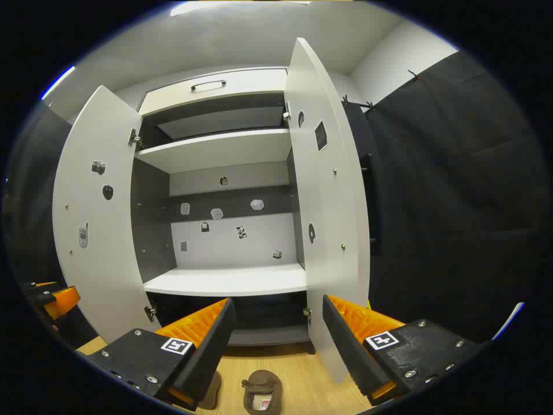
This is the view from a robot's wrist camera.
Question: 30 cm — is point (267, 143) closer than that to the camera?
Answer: Nope.

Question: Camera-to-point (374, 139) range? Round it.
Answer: About 110 cm.

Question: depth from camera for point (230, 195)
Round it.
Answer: About 78 cm.

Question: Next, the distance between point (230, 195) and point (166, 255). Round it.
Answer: About 40 cm.

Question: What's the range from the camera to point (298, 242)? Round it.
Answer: About 70 cm.

